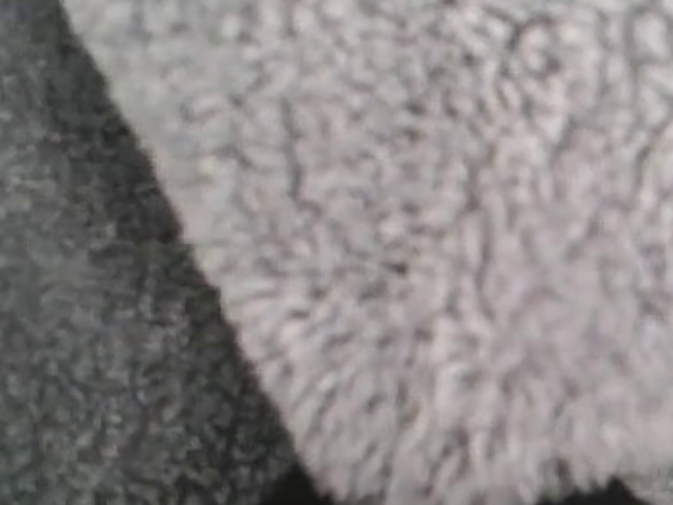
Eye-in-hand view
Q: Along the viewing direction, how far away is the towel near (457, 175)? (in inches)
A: 3.2 in
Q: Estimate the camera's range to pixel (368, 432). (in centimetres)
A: 8.5 cm
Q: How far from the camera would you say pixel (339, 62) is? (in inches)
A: 3.2 in
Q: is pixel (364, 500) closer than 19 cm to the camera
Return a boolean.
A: true
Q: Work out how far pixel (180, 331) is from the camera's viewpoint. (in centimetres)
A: 12.1 cm
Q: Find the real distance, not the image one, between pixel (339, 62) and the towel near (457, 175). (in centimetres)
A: 1.4 cm
